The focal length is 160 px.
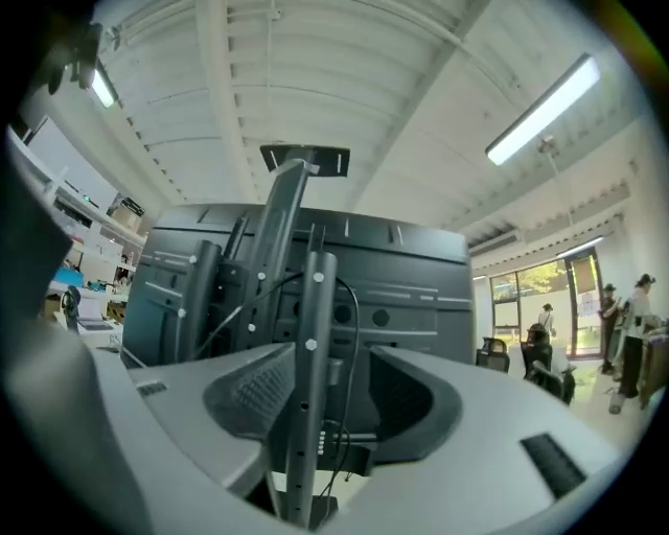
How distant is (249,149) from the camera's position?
4.743 feet

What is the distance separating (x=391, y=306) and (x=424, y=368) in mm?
216

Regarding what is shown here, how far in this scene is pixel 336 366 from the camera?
0.23 metres

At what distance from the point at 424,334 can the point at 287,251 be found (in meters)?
0.30

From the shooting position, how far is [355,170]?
66.61 inches

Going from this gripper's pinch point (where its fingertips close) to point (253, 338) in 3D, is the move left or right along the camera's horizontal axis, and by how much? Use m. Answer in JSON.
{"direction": "left", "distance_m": 0.130}

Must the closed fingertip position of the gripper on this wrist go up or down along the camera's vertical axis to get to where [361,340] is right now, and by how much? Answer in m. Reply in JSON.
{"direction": "down", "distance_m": 0.076}

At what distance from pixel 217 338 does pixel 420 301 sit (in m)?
0.39

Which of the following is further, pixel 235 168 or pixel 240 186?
pixel 240 186

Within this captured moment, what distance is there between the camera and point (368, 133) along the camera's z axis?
1231 mm

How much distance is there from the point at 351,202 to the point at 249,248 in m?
2.07

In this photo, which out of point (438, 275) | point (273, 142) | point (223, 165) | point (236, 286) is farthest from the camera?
point (223, 165)

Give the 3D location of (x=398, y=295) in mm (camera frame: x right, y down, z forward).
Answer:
(122, 57, 281)

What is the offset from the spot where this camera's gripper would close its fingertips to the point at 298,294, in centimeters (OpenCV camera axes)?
(-5.5, -0.1, 16.4)

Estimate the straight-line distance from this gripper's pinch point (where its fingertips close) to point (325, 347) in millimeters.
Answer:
126

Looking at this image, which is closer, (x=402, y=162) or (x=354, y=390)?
(x=354, y=390)

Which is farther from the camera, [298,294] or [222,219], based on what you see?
[222,219]

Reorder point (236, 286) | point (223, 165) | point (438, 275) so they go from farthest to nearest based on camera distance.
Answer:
point (223, 165) > point (438, 275) > point (236, 286)

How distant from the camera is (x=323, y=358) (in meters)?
0.21

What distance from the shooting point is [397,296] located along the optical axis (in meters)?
0.28

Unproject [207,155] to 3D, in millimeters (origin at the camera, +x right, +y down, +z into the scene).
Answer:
(-1561, -1360, 1406)

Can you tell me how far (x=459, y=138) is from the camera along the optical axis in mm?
1051

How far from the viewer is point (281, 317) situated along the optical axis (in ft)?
0.85

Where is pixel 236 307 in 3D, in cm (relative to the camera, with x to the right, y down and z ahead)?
(-17.4, 7.7, 25.3)

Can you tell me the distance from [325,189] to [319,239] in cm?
191.7

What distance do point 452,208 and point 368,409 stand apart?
9.239ft

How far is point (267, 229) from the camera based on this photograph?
293 millimetres
